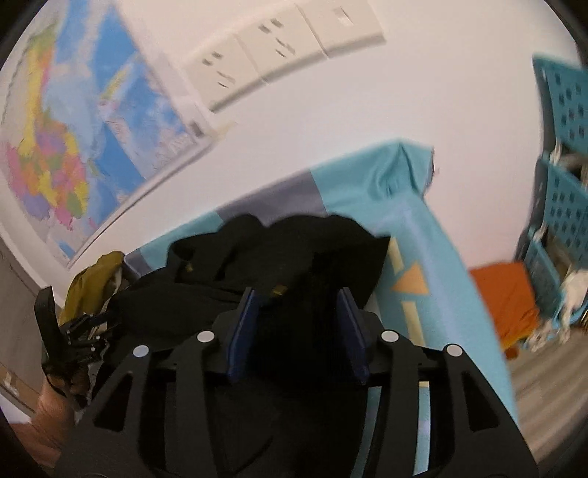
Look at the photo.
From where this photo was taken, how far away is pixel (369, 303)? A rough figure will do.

20 cm

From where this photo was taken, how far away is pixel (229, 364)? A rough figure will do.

7 cm

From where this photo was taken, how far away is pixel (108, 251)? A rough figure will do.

52 cm

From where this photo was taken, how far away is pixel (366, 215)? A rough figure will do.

29 cm

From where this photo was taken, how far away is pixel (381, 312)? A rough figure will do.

19 cm

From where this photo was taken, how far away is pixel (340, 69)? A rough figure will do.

25 cm

